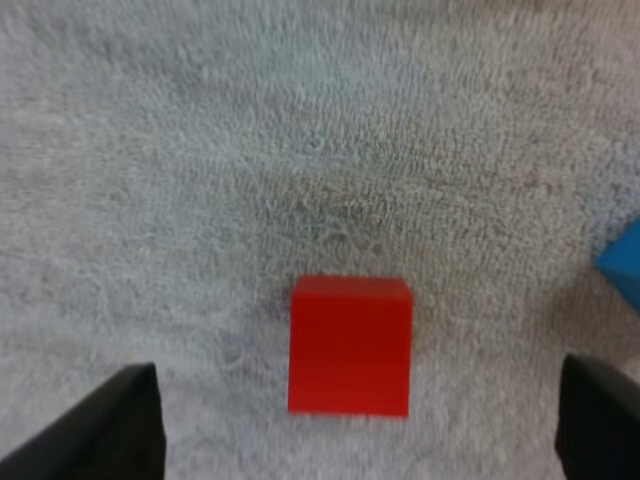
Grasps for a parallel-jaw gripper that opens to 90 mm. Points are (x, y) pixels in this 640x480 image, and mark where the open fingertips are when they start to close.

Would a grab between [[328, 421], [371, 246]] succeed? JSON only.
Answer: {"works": true}

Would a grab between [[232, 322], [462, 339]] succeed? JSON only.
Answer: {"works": true}

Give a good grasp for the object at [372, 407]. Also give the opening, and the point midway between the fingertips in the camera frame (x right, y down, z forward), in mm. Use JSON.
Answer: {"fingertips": [[263, 333], [430, 336]], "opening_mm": 61, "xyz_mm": [7, 31, 224]}

